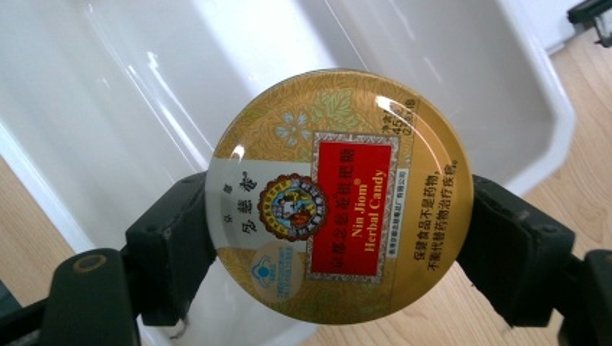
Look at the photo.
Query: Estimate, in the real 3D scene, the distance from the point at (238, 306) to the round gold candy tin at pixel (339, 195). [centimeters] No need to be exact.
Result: 20 cm
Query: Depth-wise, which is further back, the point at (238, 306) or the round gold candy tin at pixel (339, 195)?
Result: The point at (238, 306)
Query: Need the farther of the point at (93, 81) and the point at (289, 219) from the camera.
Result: The point at (93, 81)
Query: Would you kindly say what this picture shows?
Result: The picture shows a black gripper holding a round gold tin above a white tray.
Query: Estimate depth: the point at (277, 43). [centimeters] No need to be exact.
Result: 23 cm
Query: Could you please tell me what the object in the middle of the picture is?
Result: It is a round tin of Nin Jiom Herbal Candy.
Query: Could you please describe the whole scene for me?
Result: Two black gripper fingers hold a round gold candy tin with a red label and Chinese writing on its lid. Behind it is a shiny white tray resting on a light wood-look surface.
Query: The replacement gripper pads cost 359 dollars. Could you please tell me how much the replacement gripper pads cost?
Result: The replacement gripper pads cost 359 dollars.
